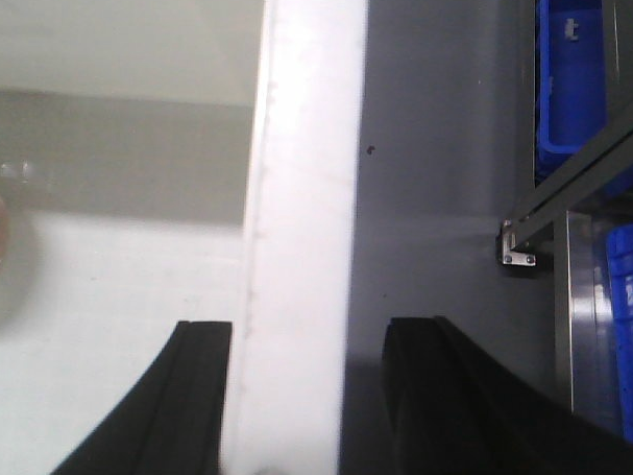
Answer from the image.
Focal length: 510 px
closer to viewer the point at (x=234, y=286) vs the point at (x=305, y=208) = The point at (x=305, y=208)
the point at (x=305, y=208)–the point at (x=545, y=409) distance = 55 mm
deeper of the point at (x=408, y=313) and the point at (x=273, y=451) = The point at (x=408, y=313)
range to the point at (x=600, y=272) = 748 mm
proximity winner the point at (x=545, y=409) vs the point at (x=501, y=241) = The point at (x=545, y=409)
